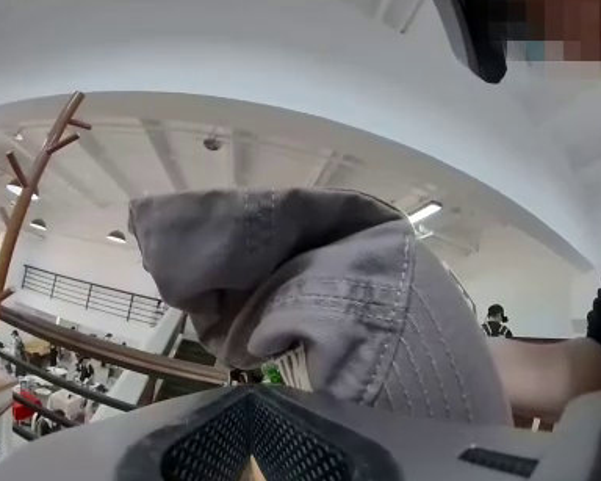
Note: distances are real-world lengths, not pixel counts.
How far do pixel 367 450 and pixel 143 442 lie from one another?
0.066 meters

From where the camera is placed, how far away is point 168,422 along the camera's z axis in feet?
0.184

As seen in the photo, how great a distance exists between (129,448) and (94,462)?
0.035 ft

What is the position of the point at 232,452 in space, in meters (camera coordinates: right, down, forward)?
(-0.024, 0.086, 0.071)

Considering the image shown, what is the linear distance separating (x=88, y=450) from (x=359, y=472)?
76 millimetres

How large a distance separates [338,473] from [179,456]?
0.048m

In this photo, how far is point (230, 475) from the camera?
6.6 cm

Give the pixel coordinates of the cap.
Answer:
(335, 290)

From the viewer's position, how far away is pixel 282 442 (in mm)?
71

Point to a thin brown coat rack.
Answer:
[3,260]

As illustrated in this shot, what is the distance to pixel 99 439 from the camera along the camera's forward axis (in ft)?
0.129

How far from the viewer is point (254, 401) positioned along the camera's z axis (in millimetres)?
85

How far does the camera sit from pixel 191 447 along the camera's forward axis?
52mm

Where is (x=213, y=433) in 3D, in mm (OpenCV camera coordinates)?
(-28, 68, 63)

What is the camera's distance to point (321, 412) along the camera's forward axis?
0.073 metres

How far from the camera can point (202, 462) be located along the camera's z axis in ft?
0.178
